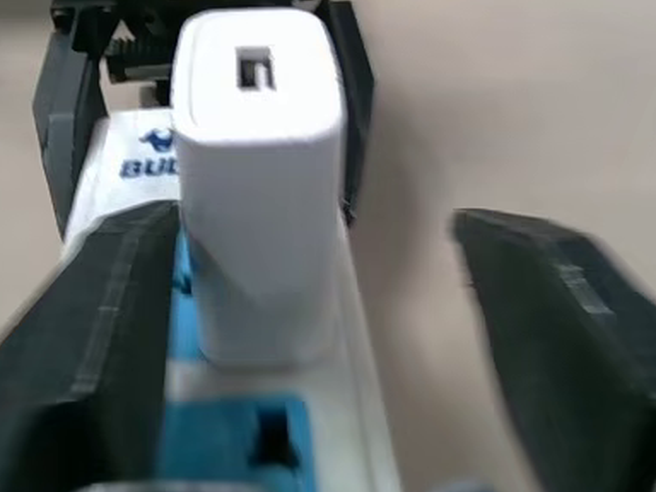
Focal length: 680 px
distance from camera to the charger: 10 centimetres.
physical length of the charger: 6 centimetres.
